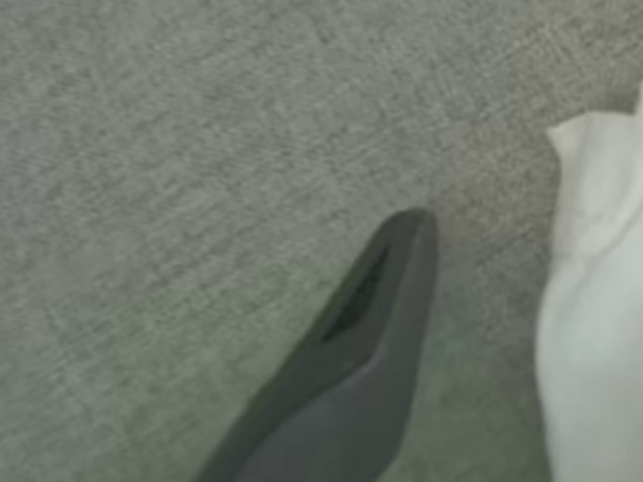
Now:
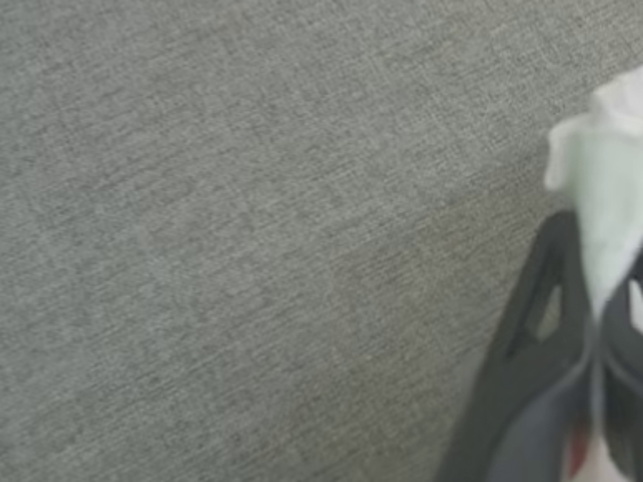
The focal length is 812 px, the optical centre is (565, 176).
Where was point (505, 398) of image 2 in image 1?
on the gripper
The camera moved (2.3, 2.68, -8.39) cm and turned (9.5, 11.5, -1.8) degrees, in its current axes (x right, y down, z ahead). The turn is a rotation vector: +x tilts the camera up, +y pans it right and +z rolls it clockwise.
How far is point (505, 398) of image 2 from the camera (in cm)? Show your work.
Same point in image 1: it moves with the camera, so can't triangulate
Depth ~ 7.4 cm
